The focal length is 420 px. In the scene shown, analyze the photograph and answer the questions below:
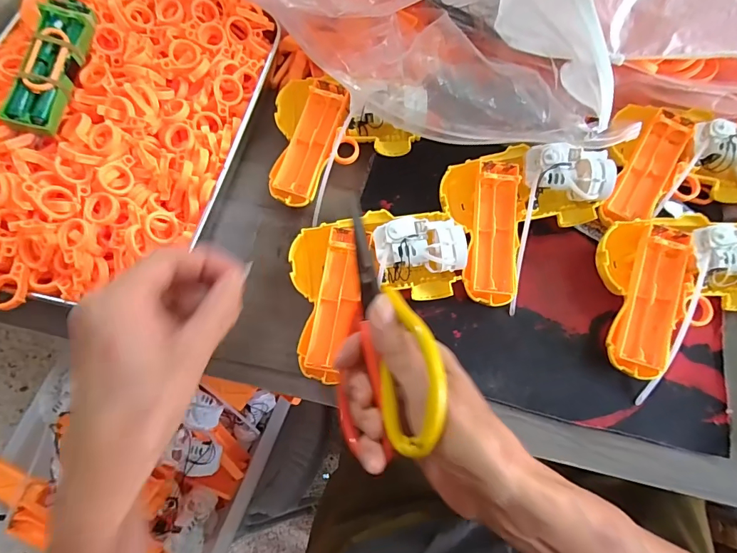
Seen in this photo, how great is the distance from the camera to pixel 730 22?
0.330 metres

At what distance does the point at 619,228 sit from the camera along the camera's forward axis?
34.8cm

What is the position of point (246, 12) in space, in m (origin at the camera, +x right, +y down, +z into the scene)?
(-0.108, -0.234, 0.373)

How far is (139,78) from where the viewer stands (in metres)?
0.335

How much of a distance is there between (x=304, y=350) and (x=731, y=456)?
32.2cm

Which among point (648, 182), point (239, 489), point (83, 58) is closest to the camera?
point (83, 58)

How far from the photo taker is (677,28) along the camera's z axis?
33.4 cm

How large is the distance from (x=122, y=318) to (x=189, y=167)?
16.1 cm

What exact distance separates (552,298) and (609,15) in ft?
0.755

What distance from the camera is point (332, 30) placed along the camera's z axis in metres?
0.386

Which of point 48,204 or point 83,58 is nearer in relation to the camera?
point 48,204

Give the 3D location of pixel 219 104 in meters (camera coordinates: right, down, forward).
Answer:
(-0.124, -0.144, 0.352)

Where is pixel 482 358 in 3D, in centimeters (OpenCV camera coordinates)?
(9.1, 6.5, 33.3)

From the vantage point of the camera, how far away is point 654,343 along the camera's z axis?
0.317 m

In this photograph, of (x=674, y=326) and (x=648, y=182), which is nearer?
(x=674, y=326)

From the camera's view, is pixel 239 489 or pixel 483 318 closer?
pixel 483 318

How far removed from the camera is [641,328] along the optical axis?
0.323 meters

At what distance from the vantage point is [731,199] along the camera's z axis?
36.7 centimetres

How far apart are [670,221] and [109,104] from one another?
451 millimetres

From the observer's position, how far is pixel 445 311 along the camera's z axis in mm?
348

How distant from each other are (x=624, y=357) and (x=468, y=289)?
124mm

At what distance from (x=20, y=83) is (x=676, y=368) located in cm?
53.6

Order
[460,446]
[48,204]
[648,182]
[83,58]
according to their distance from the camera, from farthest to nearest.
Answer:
[648,182] > [83,58] > [48,204] > [460,446]
